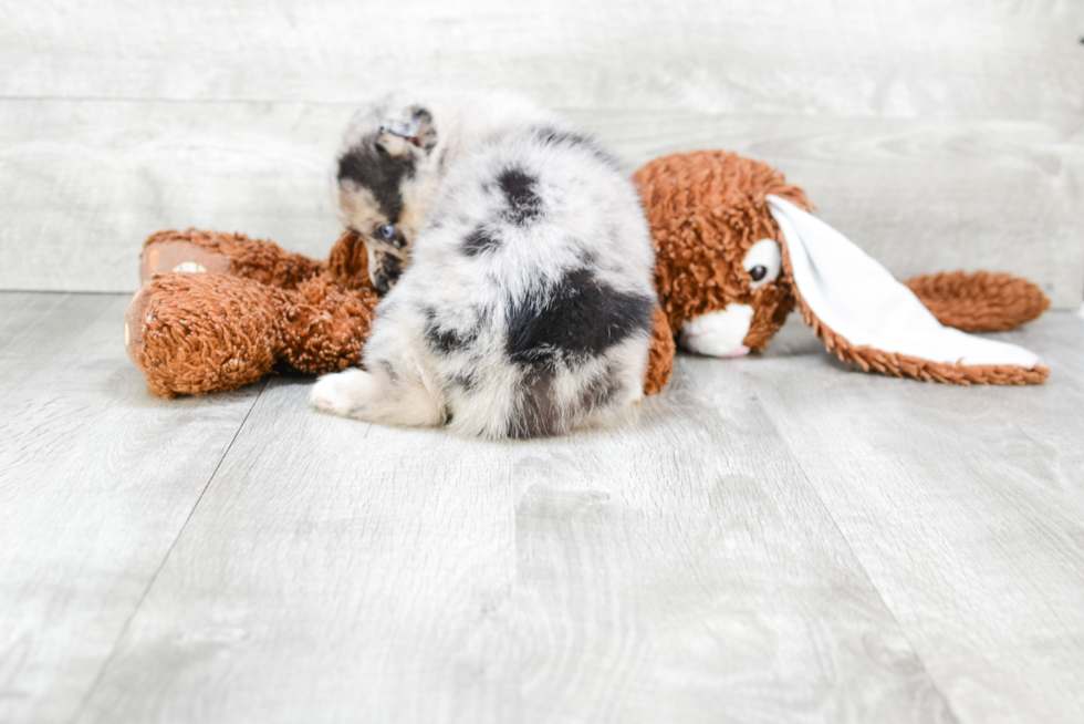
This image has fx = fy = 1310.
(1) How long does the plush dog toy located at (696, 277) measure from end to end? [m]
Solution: 0.504
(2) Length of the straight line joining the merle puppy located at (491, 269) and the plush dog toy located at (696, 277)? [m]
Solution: 0.156
